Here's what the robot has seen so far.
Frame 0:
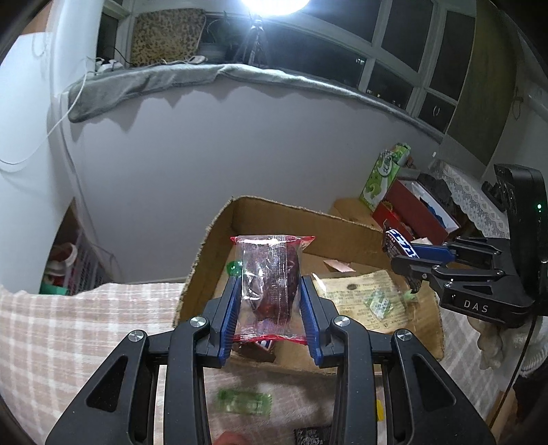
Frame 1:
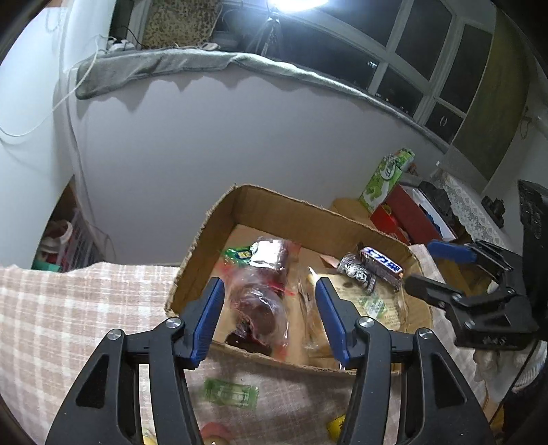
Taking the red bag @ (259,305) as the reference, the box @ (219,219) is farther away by 5 cm.
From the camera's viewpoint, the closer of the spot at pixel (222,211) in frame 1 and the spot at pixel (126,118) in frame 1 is the spot at pixel (222,211) in frame 1.
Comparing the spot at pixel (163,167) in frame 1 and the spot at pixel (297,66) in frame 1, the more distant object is the spot at pixel (297,66) in frame 1.
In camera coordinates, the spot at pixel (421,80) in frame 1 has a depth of 113 cm.
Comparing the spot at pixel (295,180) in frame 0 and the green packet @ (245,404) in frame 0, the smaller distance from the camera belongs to the green packet @ (245,404) in frame 0.
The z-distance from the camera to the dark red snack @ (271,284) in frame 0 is 11 cm.
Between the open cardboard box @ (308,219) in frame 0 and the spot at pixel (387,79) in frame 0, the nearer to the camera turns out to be the open cardboard box @ (308,219) in frame 0.
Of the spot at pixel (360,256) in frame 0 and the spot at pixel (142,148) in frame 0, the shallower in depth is the spot at pixel (360,256) in frame 0.
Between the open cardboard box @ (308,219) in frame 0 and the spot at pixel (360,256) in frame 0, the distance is 9 cm.
